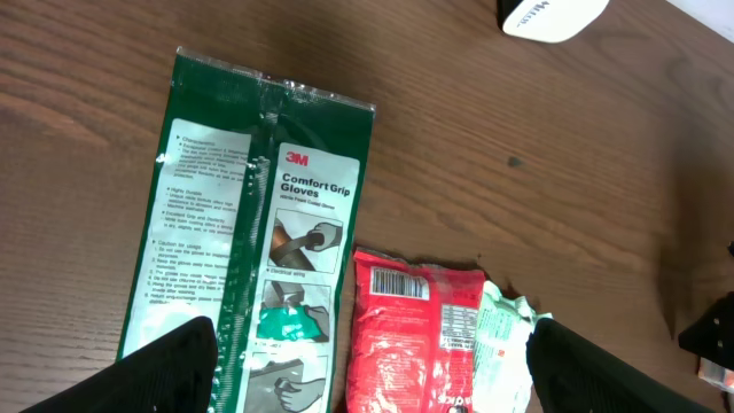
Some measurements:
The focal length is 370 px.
How far forward must the end effector still travel before its fingertips draw level with the green package near [264, 148]? (Unit: cm) Just the number.
17.4
is the gripper right of the green package near [264, 148]
Yes or no?
yes
